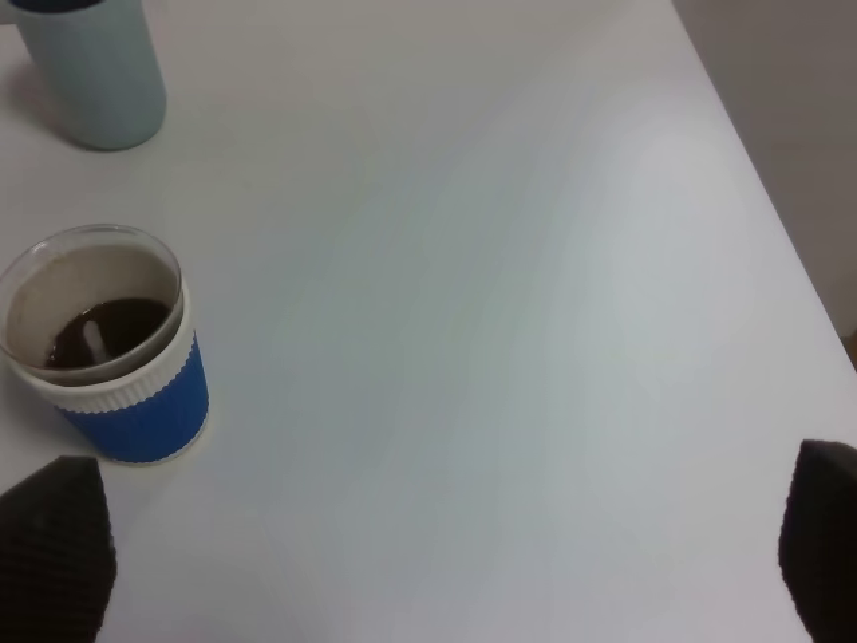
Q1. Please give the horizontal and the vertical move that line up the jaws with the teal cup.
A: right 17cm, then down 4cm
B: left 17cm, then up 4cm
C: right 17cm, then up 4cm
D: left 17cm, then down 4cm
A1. B

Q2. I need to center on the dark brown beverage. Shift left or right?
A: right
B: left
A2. B

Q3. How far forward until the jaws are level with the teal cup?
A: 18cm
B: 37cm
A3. B

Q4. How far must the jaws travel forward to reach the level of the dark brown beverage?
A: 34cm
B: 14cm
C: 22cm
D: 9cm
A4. C

